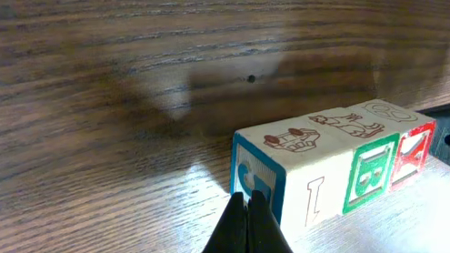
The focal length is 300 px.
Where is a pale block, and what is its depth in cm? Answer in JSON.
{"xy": [308, 184], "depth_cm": 9.0}
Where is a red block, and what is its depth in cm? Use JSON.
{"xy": [414, 154], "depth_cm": 12.8}
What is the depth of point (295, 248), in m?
0.155
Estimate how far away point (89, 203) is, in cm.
8.6
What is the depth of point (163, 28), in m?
0.083
